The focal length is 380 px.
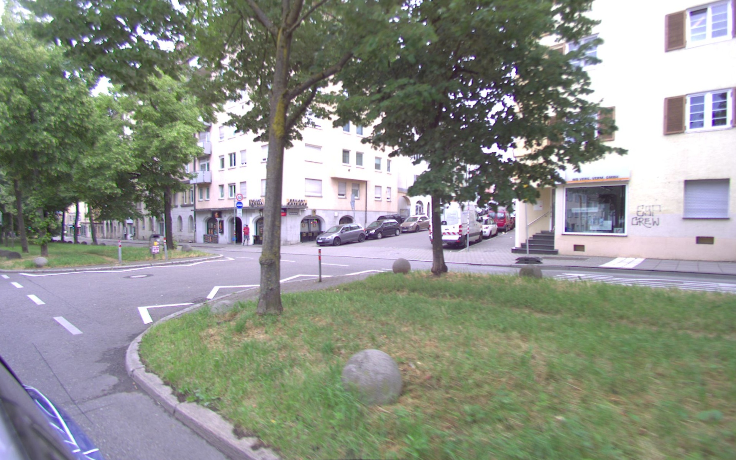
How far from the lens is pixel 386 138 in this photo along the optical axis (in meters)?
6.34

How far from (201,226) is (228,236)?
5.65m

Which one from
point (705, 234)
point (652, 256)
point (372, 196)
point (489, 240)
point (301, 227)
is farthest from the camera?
point (372, 196)

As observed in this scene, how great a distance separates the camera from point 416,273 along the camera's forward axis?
724cm

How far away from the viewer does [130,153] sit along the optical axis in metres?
16.0

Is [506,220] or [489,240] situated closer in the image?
[489,240]

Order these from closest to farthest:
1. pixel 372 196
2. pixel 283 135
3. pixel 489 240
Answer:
pixel 283 135 < pixel 489 240 < pixel 372 196

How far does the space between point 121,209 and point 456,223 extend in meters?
16.7

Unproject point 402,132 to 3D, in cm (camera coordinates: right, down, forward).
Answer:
(64, -150, 616)

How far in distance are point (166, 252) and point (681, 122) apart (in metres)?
19.8

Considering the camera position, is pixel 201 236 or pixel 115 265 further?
pixel 201 236

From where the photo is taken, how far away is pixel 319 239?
27.2 meters

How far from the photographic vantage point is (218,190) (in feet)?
123

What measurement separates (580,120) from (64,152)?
18298mm

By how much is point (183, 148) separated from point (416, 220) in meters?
22.1

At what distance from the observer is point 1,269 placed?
10107 millimetres

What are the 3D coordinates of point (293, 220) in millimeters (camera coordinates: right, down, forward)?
(-5416, -621, 30059)

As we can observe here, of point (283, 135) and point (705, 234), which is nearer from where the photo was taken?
point (283, 135)

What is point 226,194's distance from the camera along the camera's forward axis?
36301mm

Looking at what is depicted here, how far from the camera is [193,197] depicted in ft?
136

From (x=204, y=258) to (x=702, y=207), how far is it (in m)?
17.9

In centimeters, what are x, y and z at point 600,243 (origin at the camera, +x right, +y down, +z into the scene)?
(966, 61, 1551)

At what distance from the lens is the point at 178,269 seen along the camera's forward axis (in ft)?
34.8
